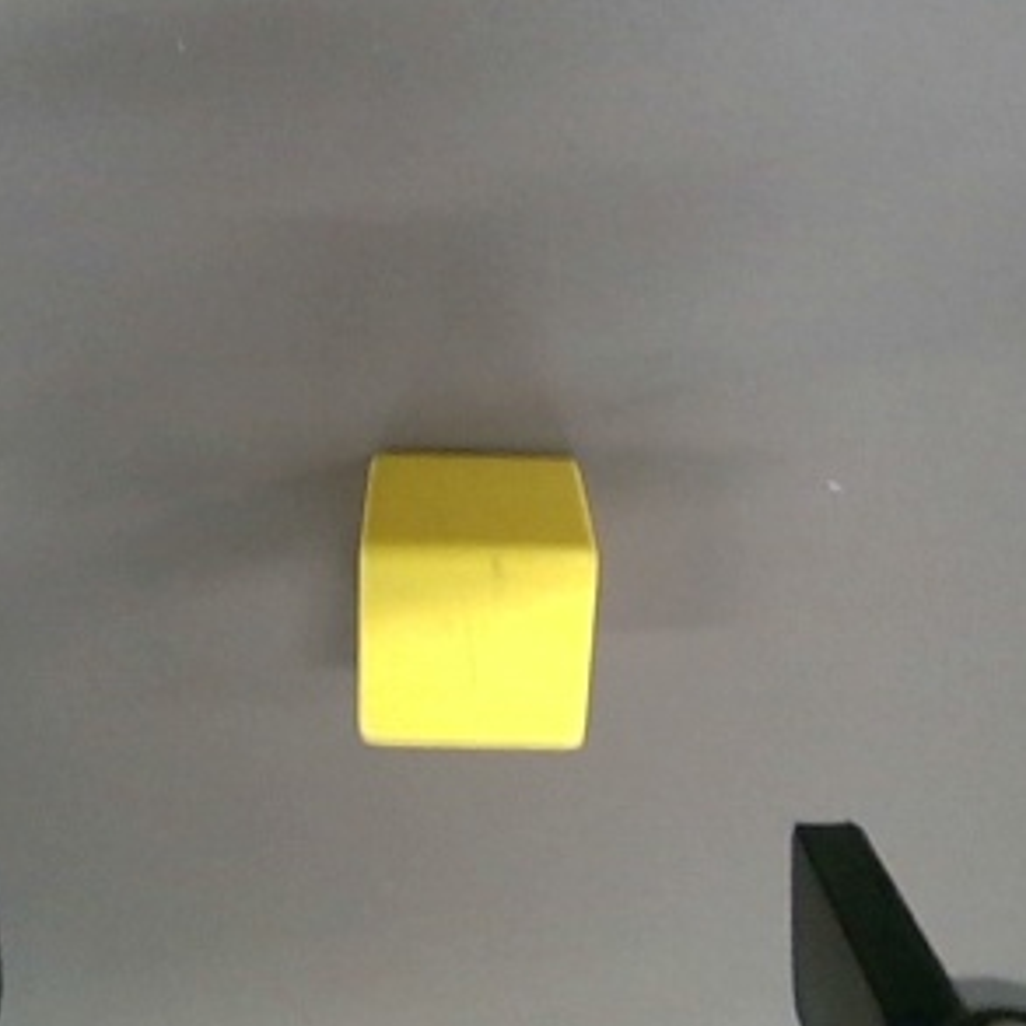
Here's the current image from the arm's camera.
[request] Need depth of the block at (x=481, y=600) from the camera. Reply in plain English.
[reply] From the lens, the block at (x=481, y=600) is about 11 in away.
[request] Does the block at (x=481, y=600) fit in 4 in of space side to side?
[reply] Yep.
